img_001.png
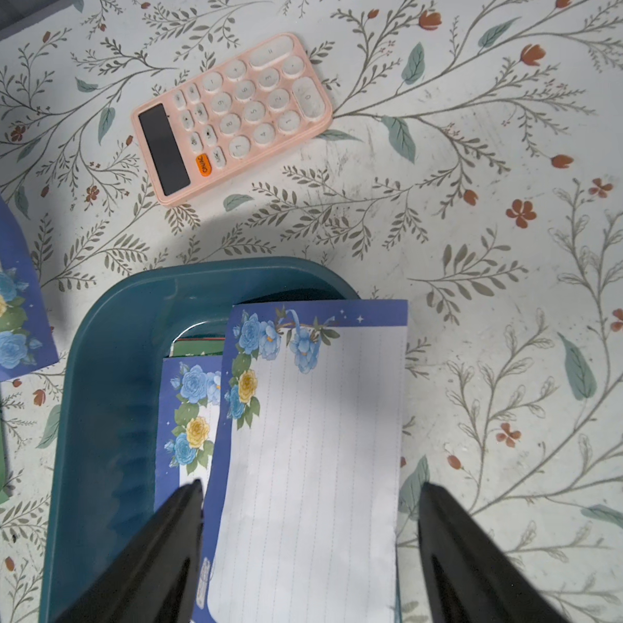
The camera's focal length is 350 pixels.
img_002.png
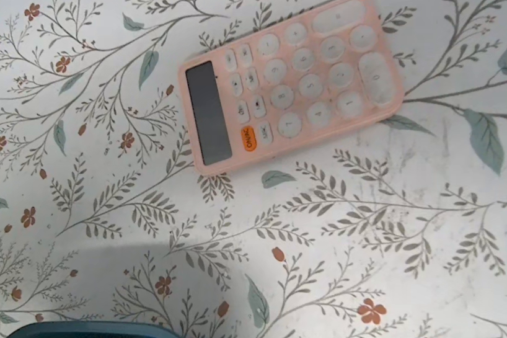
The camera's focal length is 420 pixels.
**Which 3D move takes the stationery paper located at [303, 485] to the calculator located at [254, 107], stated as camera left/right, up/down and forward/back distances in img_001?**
left by 0.038 m, up by 0.217 m, forward by 0.084 m

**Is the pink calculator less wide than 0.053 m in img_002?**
no

